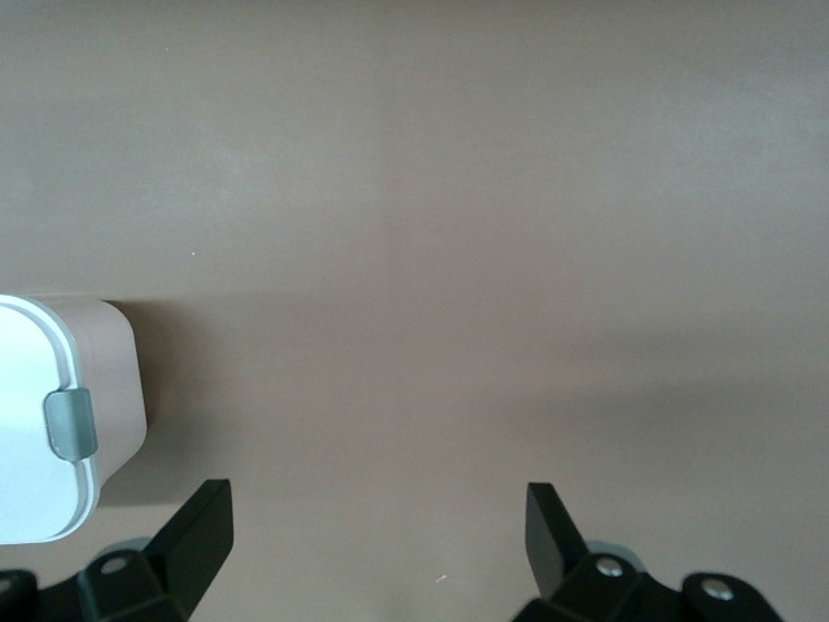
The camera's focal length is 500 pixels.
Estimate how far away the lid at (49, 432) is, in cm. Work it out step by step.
Actual size ~ 21.3 cm
Endpoints: (49, 310), (49, 539)
Apparent size = 539 - 310 = 229 px
Distance = focal length * actual size / apparent size = 500 * 21.3 / 229 = 46.5 cm
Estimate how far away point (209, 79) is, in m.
0.54
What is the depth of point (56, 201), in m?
0.56
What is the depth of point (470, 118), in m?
0.53
